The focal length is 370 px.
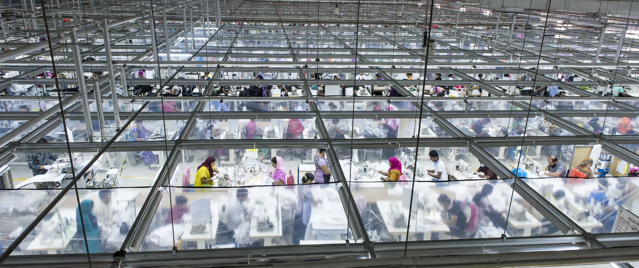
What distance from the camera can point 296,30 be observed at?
15.3 metres

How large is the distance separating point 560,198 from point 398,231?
5.04 ft

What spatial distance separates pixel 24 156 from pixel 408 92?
19.4ft

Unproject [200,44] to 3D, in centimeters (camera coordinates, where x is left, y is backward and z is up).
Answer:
(404, -1261, 305)

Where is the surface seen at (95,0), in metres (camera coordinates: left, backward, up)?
(9.69, -16.06, 5.76)

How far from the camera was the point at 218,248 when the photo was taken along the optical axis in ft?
7.90

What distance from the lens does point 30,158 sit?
6141mm

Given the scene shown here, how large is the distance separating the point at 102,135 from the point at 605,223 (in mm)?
5299

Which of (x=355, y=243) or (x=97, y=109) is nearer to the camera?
(x=355, y=243)

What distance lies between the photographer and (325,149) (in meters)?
4.57

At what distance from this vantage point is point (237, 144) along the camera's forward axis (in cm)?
460

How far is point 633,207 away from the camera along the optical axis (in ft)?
10.9

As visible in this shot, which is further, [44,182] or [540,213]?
[44,182]

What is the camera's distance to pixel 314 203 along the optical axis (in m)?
3.06

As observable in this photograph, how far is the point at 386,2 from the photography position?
20.9 meters

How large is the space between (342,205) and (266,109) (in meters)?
4.40

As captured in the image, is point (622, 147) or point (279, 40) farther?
point (279, 40)

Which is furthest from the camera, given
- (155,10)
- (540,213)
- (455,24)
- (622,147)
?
(455,24)

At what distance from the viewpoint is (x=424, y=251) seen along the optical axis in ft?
8.04

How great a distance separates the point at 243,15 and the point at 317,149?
45.6 feet

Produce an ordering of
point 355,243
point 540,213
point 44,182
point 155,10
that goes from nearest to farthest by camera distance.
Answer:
point 355,243
point 540,213
point 44,182
point 155,10

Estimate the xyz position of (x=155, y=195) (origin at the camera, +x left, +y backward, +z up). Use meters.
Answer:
(1.38, -3.12, -0.51)

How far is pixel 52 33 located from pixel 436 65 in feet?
28.3
